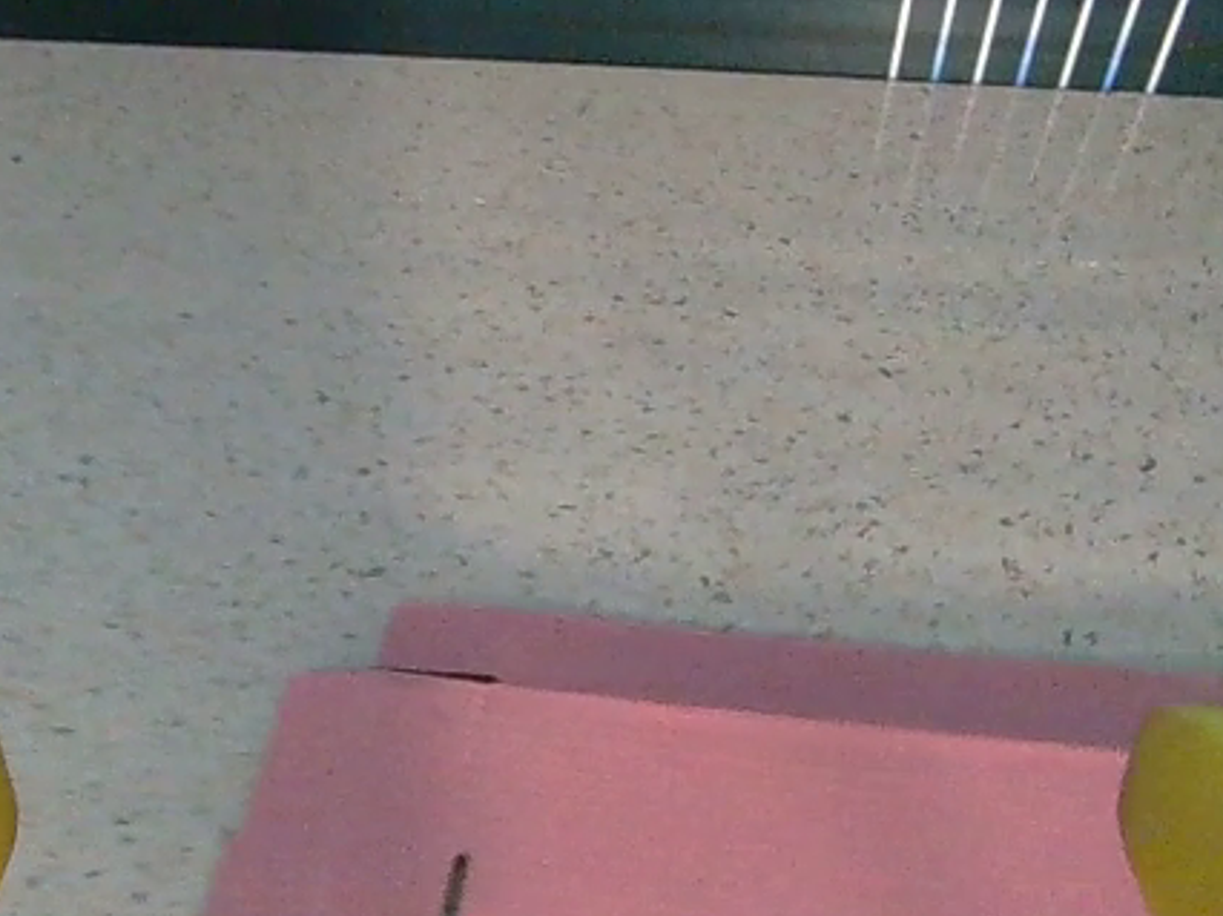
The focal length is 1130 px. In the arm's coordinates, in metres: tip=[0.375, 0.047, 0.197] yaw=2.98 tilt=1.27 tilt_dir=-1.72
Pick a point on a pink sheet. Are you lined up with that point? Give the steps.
Pink sheet: pixel (773, 845)
Going straight down, the gripper lands: below the picture
Offset right in the picture ≈ 0.048 m
Offset up in the picture ≈ 0.072 m
Picture right, in the arm's axes = (cos(yaw), sin(yaw)) = (cos(2.98), sin(2.98)) = (-0.987, 0.161)
Picture up, in the arm's axes = (-sin(yaw), cos(yaw)) = (-0.161, -0.987)
Move = offset right × picture right + offset up × picture up = 0.048 × (-0.987, 0.161) + 0.072 × (-0.161, -0.987) = (-0.059, -0.063) m
New position = tip + move = (0.375, 0.047) + (-0.059, -0.063) = (0.316, -0.016) m
Length of the move = √((-0.059)² + (-0.063)²) = 0.086 m
Lined up (within 0.02 m)? 0.086 ≥ 0.02, so no
